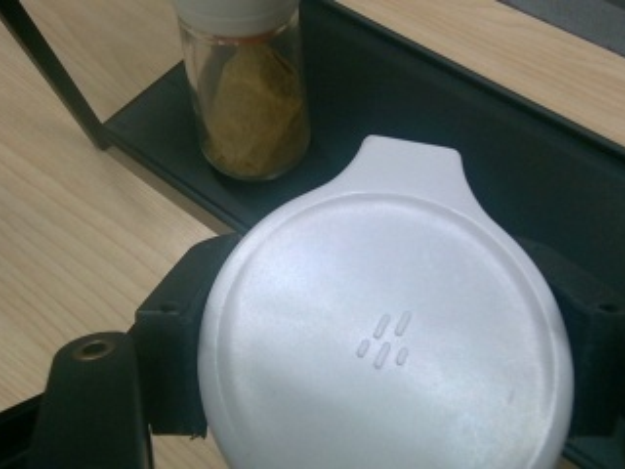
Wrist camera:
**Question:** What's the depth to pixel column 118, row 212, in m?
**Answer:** I'd say 0.328 metres.

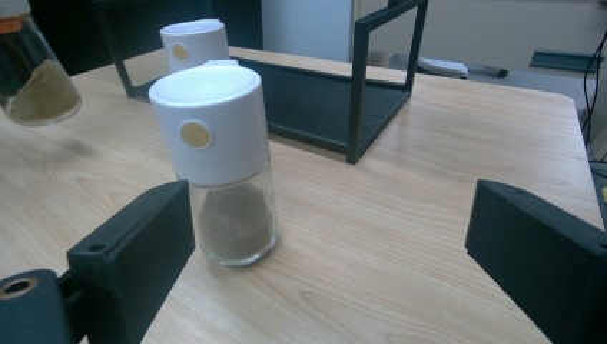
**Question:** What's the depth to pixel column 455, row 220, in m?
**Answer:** I'd say 0.251 metres.

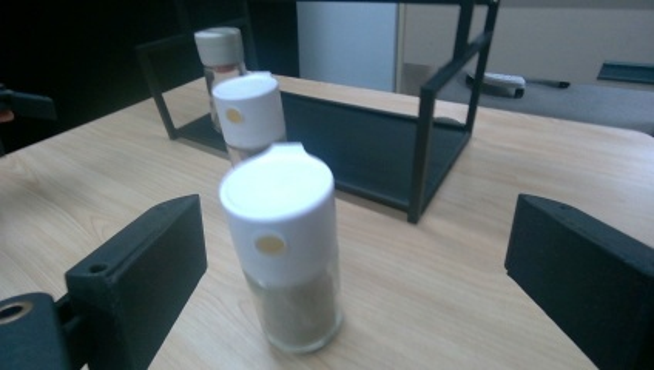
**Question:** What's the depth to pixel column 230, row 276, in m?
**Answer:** I'd say 0.290 metres.

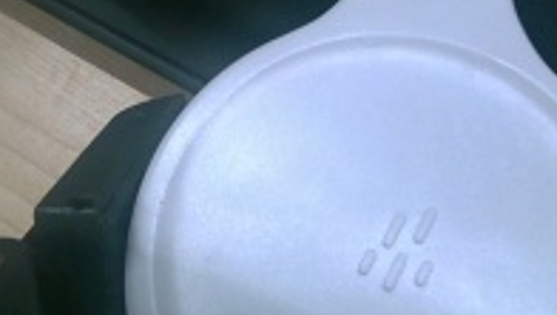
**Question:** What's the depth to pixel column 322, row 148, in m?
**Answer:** I'd say 0.081 metres.

